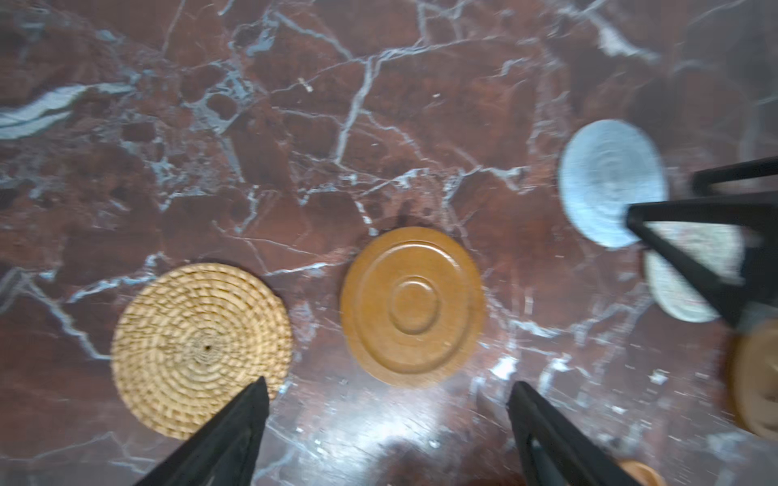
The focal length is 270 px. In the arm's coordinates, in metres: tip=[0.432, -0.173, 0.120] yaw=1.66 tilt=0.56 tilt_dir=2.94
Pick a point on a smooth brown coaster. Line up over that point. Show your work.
Smooth brown coaster: pixel (411, 296)
Going straight down, the gripper lands at: (359, 330)
Error right in the image ≈ 0.039 m
Error up in the image ≈ 0.022 m
Image right, in the arm's axes = (cos(yaw), sin(yaw)) = (cos(1.66), sin(1.66)) = (-0.089, 0.996)
Image up, in the arm's axes = (-sin(yaw), cos(yaw)) = (-0.996, -0.089)
Move = error right * image right + error up * image up = 0.039 * (-0.089, 0.996) + 0.022 * (-0.996, -0.089) = (-0.025, 0.037) m
Goal = tip + move = (0.432, -0.173) + (-0.025, 0.037) = (0.407, -0.136) m
Distance to move = sqrt((-0.025)^2 + 0.037^2) = 0.045 m
Lined up already (within 0.02 m)? 0.045 >= 0.02, so no
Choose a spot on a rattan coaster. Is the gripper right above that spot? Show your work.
Rattan coaster: pixel (204, 331)
Going straight down, the gripper lands at: (359, 330)
Error right in the image ≈ -0.102 m
Error up in the image ≈ 0.003 m
Image right, in the arm's axes = (cos(yaw), sin(yaw)) = (cos(1.66), sin(1.66)) = (-0.089, 0.996)
Image up, in the arm's axes = (-sin(yaw), cos(yaw)) = (-0.996, -0.089)
Move = error right * image right + error up * image up = -0.102 * (-0.089, 0.996) + 0.003 * (-0.996, -0.089) = (0.006, -0.102) m
Goal = tip + move = (0.432, -0.173) + (0.006, -0.102) = (0.438, -0.275) m
Distance to move = sqrt(0.006^2 + (-0.102)^2) = 0.102 m
Lined up (within 0.02 m)? 0.102 >= 0.02, so no
